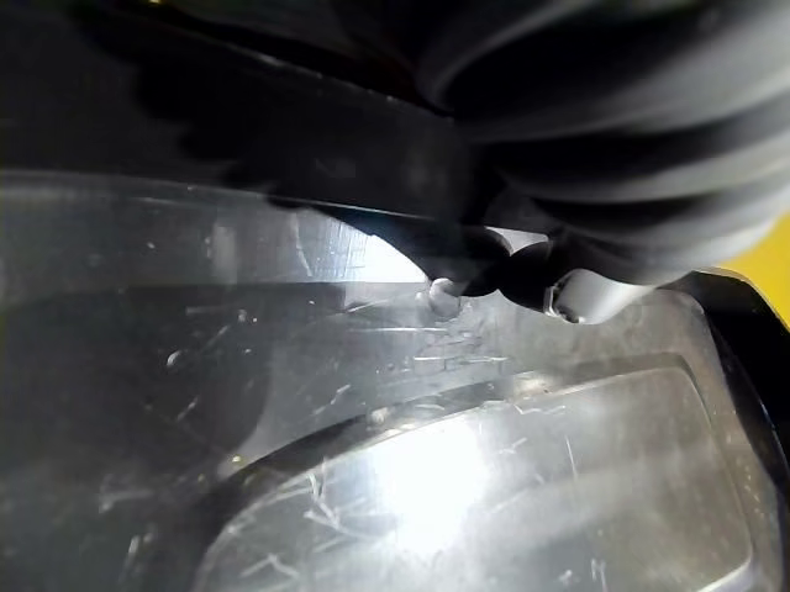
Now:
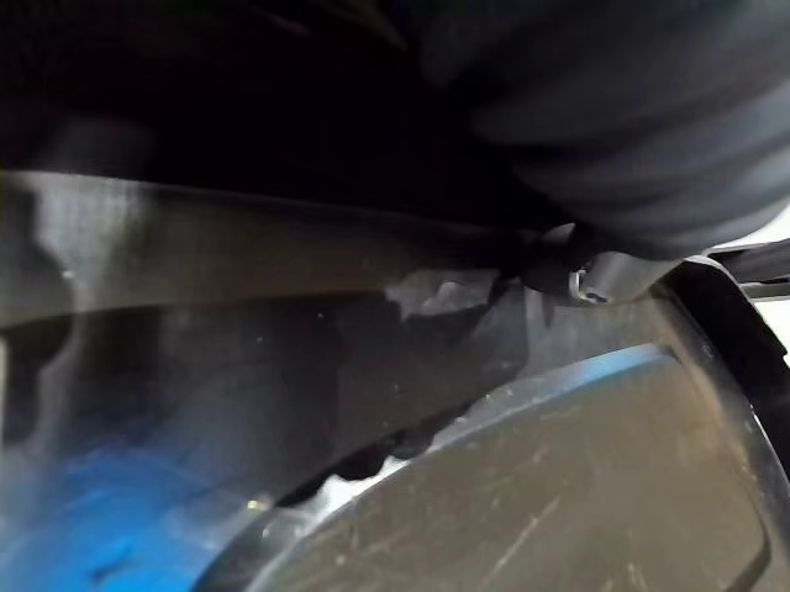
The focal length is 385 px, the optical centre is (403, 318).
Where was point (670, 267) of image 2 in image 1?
on the gripper
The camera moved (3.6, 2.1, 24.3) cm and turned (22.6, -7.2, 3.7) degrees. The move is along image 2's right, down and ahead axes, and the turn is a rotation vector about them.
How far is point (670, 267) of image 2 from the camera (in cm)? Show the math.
In image 1: it moves with the camera, so can't triangulate
Depth ≈ 9.4 cm
